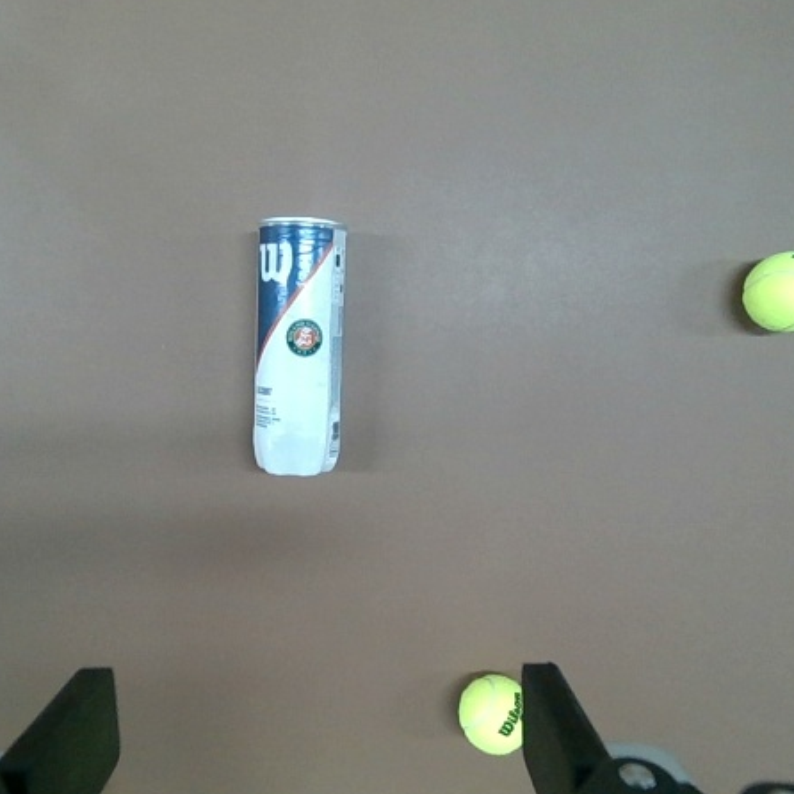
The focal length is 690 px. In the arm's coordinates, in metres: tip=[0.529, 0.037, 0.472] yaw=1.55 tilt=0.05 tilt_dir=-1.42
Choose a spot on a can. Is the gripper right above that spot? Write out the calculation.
Can: at (299, 248)
Going straight down, the gripper lands at: (373, 425)
Gap right in the picture: about -0.054 m
Gap up in the picture: about 0.150 m
Picture right, in the arm's axes = (cos(yaw), sin(yaw)) = (cos(1.55), sin(1.55)) = (0.021, 1.000)
Picture up, in the arm's axes = (-sin(yaw), cos(yaw)) = (-1.000, 0.021)
Move = gap right * picture right + gap up * picture up = -0.054 * (0.021, 1.000) + 0.150 * (-1.000, 0.021) = (-0.151, -0.051) m
Goal = tip + move = (0.529, 0.037) + (-0.151, -0.051) = (0.378, -0.014) m
Distance to move = sqrt((-0.151)^2 + (-0.051)^2) = 0.159 m
Lined up (within 0.02 m)? 0.159 >= 0.02, so no
